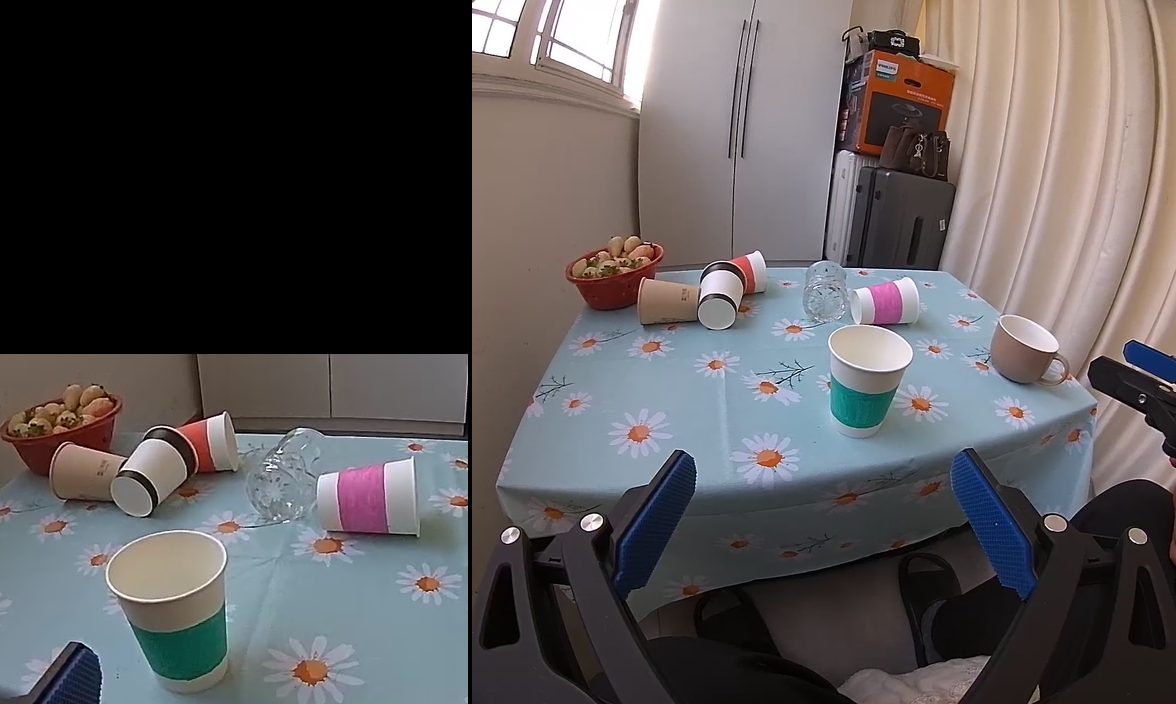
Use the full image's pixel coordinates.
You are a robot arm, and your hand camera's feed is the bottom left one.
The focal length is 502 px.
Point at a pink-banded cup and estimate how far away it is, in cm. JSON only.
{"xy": [370, 498], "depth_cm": 44.4}
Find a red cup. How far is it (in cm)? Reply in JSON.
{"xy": [213, 443], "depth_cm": 58.0}
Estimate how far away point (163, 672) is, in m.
0.308
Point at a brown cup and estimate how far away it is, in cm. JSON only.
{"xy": [83, 472], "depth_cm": 53.7}
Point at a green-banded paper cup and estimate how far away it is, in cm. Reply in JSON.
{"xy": [173, 610], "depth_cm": 27.4}
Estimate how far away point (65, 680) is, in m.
0.093
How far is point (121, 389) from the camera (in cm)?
140.3
